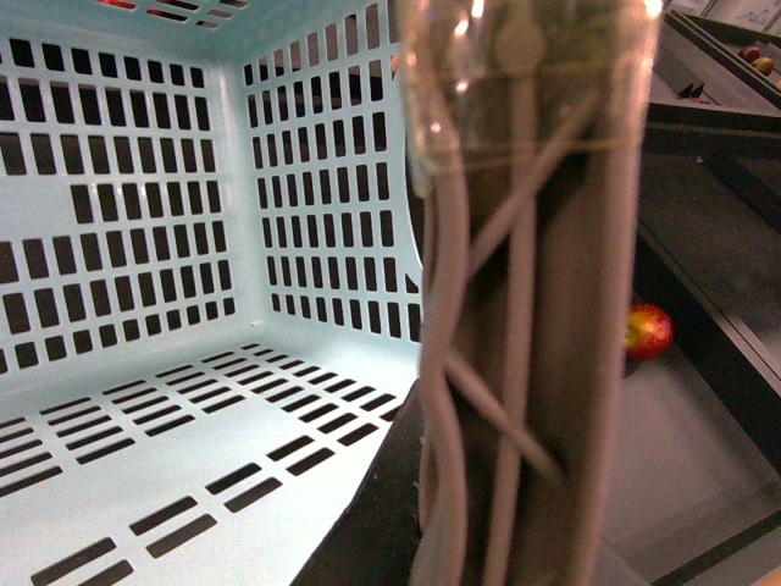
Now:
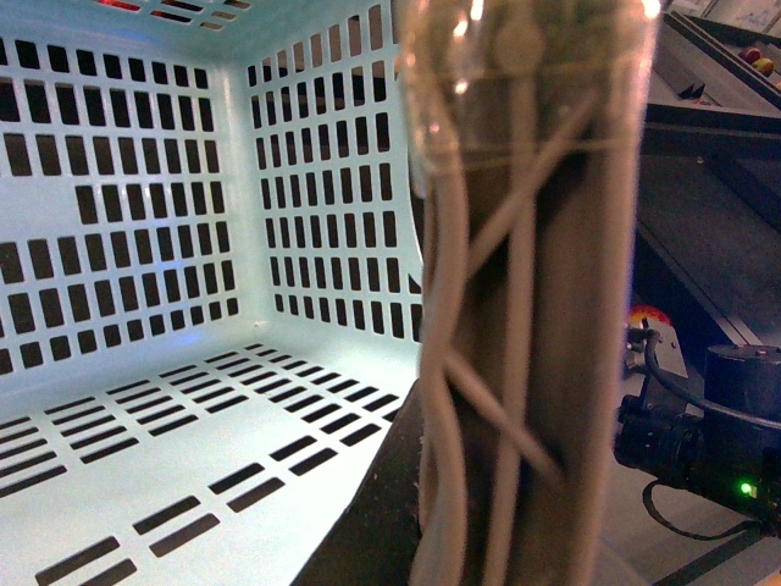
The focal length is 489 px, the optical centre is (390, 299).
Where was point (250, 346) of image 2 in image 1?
[247, 345]
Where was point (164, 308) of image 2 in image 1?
[160, 308]
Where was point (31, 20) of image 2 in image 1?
[25, 18]
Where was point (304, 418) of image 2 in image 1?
[301, 417]
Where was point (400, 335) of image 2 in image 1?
[397, 334]
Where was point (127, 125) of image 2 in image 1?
[123, 124]
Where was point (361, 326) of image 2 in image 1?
[358, 326]
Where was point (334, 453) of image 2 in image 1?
[332, 453]
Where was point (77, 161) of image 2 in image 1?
[72, 160]
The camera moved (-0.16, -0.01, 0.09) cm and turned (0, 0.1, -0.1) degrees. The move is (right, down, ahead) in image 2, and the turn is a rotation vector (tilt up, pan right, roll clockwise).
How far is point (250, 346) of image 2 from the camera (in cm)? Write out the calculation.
In image 1: (247, 345)
Lens distortion: small
Corrected for the turn = (247, 345) rotated by (0, -0.1, 0.1) degrees = (246, 345)
Disparity in x = 246 - 250 = -4 px, too small to triangulate
Depth ≈ 34.6 cm
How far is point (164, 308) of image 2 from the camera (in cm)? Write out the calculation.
In image 1: (160, 308)
Lens distortion: small
Corrected for the turn = (160, 308) rotated by (0, -0.1, 0.1) degrees = (159, 308)
Disparity in x = 159 - 164 = -5 px, too small to triangulate
Depth ≈ 32.5 cm
